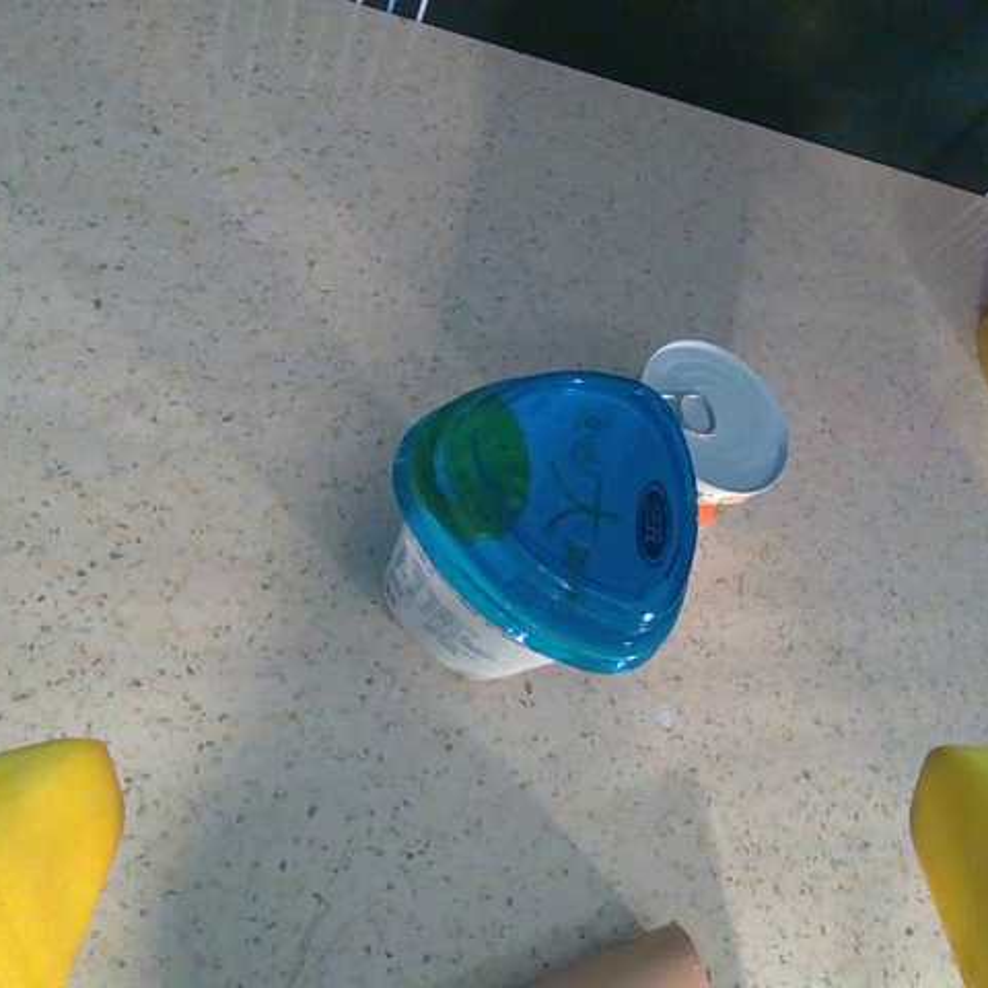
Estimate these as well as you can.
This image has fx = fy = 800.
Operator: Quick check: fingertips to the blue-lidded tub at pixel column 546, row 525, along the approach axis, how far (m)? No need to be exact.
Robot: 0.13 m
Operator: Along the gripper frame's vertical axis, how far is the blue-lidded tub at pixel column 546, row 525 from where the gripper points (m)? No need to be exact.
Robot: down 0.04 m
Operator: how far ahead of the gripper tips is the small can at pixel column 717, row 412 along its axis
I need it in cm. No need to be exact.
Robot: 26 cm
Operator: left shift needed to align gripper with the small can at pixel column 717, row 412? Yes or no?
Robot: no
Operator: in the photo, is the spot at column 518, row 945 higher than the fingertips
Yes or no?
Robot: no
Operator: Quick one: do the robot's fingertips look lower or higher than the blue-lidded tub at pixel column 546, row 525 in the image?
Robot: lower
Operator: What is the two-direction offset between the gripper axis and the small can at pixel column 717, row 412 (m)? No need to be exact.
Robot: right 0.09 m, down 0.05 m
